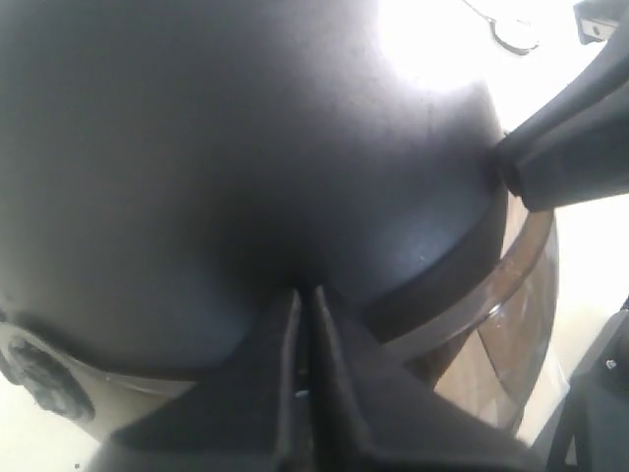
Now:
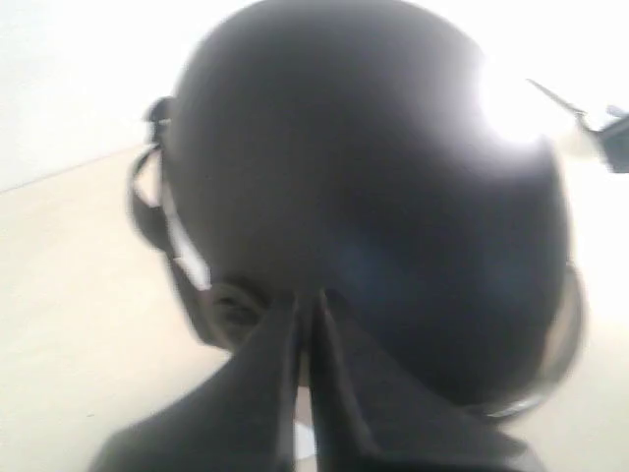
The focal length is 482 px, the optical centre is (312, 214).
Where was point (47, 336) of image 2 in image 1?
out of view
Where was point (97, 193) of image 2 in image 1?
out of view
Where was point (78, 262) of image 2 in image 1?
out of view
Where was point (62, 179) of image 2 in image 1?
out of view
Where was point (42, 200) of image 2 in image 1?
out of view
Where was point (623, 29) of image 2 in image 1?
out of view
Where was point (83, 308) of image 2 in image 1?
out of view
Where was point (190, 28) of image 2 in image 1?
out of view
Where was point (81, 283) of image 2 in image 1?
out of view
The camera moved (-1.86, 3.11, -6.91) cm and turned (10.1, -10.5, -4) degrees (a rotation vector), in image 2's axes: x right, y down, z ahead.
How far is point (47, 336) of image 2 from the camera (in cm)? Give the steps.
Match in image 1: out of view, so can't triangulate
Depth ≈ 53.6 cm
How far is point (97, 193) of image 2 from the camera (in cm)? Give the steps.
Match in image 1: out of view, so can't triangulate
Depth ≈ 66.9 cm
